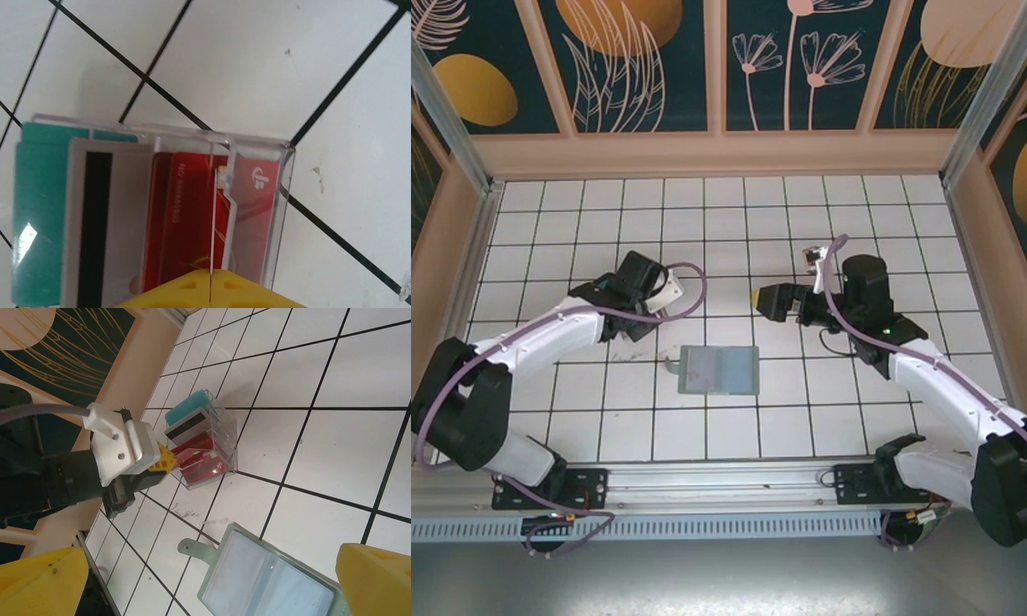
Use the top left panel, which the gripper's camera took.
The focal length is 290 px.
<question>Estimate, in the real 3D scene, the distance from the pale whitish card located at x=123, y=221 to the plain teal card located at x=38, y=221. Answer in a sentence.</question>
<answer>It's about 41 mm.</answer>
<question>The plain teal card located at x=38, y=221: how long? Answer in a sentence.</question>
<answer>I'd put the plain teal card located at x=38, y=221 at 82 mm.</answer>
